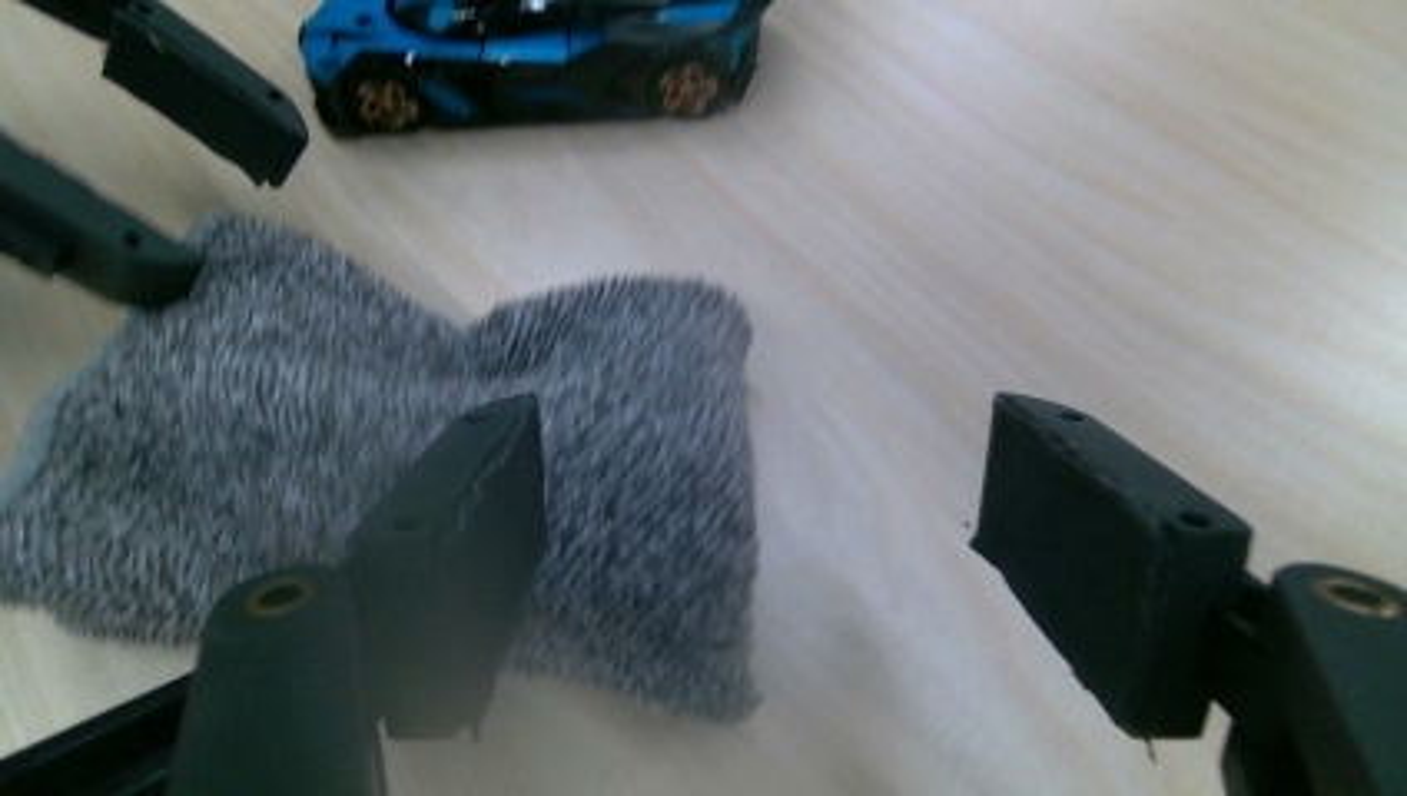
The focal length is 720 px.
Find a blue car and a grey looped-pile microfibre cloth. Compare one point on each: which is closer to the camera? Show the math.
Blue car: pixel (416, 61), depth ≈ 20.4 cm
Grey looped-pile microfibre cloth: pixel (214, 452), depth ≈ 15.1 cm
Compare the depths: 15.1 < 20.4
Closer to the camera: grey looped-pile microfibre cloth
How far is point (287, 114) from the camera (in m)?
0.169
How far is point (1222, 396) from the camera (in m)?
0.170
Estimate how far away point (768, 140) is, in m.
0.212
